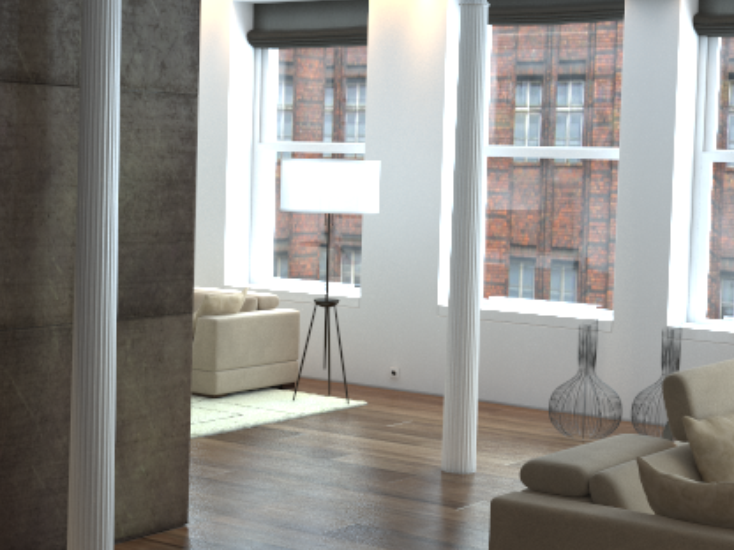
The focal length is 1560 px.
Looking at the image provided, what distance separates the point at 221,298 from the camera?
36.4 ft

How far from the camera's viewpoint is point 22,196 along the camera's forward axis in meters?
6.28

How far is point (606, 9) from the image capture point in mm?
11004

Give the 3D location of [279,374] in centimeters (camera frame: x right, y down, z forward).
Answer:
(-65, 74, 1158)

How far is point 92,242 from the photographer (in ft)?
20.5

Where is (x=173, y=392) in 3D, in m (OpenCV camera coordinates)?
(-0.89, 0.54, 7.15)

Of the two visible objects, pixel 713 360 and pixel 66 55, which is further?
pixel 713 360

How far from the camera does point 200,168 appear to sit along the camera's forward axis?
506 inches

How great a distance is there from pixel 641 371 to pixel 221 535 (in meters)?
4.43

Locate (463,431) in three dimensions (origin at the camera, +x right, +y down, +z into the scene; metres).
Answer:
(0.53, 0.87, 8.78)

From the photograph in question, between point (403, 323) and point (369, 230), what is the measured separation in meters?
0.76

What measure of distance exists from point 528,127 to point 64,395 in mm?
5794

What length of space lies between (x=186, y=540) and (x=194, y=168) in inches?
66.6

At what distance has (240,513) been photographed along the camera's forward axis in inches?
299

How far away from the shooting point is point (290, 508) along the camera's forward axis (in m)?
7.74

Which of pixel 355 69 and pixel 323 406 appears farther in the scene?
pixel 355 69

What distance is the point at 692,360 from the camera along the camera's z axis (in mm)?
10542

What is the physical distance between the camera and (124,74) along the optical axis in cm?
673

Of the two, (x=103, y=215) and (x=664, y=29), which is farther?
(x=664, y=29)

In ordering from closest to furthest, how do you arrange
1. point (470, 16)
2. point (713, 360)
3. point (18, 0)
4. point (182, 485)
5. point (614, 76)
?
point (18, 0) < point (182, 485) < point (470, 16) < point (713, 360) < point (614, 76)

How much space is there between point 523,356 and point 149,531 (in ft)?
15.5

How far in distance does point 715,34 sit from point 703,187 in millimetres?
1034

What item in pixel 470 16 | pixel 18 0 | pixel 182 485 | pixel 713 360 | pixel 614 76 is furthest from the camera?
pixel 614 76
